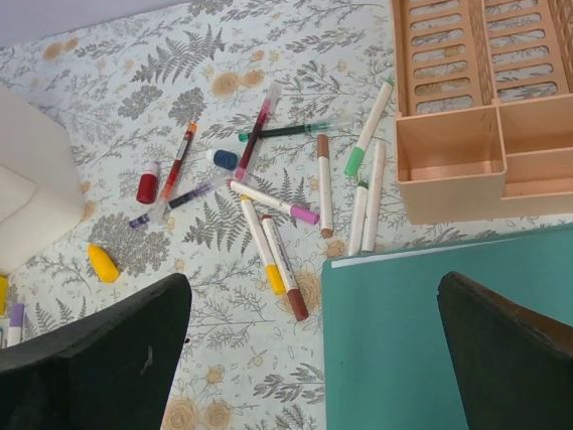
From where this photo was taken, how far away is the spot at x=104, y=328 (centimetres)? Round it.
That's 10 cm.

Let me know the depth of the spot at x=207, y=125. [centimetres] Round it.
58 cm from the camera.

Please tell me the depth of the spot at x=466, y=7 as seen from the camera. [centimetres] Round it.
The camera is 50 cm from the spot at x=466, y=7.

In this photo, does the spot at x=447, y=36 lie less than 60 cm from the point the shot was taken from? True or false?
True.

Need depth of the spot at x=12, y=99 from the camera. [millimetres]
Its depth is about 588 mm.

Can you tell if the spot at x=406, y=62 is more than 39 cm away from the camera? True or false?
True.

